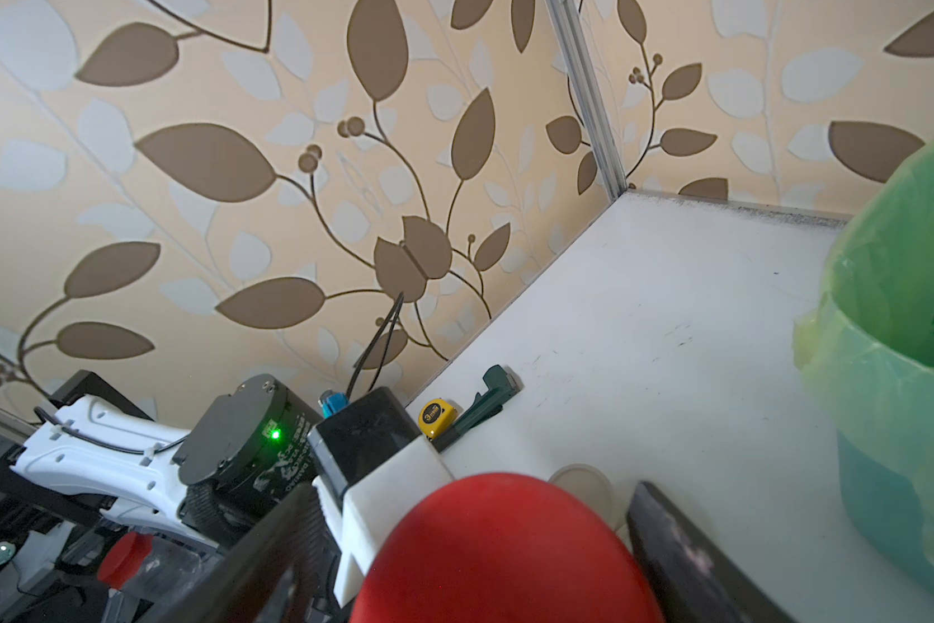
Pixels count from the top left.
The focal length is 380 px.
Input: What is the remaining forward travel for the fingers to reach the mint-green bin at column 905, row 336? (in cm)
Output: 15.6 centimetres.
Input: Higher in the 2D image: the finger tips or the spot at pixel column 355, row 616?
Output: The finger tips.
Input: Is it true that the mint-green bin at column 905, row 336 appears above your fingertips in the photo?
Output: Yes.
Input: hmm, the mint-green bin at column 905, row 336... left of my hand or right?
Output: Right.
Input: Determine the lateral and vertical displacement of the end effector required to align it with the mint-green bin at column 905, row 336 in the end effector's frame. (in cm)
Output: Right by 29.7 centimetres, down by 5.3 centimetres.
